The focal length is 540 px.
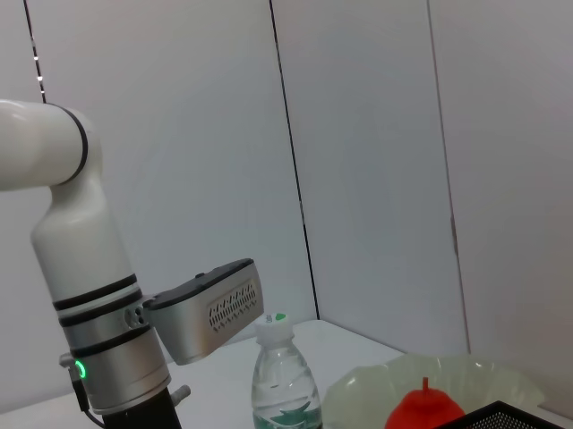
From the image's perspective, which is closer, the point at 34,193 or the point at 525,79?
the point at 525,79

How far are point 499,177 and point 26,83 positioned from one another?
0.674 meters

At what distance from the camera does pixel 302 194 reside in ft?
3.287

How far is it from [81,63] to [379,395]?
649 millimetres

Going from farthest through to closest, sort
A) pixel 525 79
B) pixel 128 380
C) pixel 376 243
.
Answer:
pixel 376 243 → pixel 525 79 → pixel 128 380

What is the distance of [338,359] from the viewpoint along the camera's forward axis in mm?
819

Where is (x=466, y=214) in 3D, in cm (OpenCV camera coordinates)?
(20.2, -0.1, 63.7)

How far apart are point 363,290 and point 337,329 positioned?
11.5cm

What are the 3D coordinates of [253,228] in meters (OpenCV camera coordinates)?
(-0.071, 0.023, 0.977)

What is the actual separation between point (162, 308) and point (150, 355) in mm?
43

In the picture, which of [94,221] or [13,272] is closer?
[94,221]

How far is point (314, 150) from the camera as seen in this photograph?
0.928 metres

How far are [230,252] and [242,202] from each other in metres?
0.092

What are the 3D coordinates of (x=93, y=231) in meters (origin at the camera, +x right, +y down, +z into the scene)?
(-0.133, 0.010, 0.363)

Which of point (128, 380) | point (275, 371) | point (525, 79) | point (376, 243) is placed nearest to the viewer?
point (128, 380)

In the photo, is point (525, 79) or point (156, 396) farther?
point (525, 79)

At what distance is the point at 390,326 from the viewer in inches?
32.56

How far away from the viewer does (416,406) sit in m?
0.516

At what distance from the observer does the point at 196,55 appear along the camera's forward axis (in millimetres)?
914

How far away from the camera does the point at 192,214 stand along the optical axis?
3.051 ft

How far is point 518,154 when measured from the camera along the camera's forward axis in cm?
55.3

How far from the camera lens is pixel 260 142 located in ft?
3.187

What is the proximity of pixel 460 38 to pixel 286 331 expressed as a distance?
0.367 m
